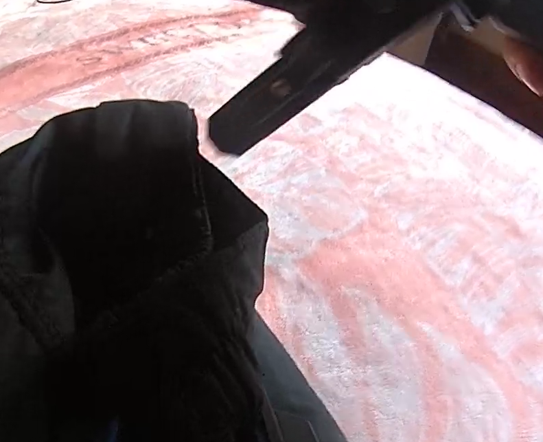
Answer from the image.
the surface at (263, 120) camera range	0.161 m
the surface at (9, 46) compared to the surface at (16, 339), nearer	the surface at (16, 339)
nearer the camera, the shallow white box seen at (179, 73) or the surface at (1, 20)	not in view
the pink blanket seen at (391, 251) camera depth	0.273 m
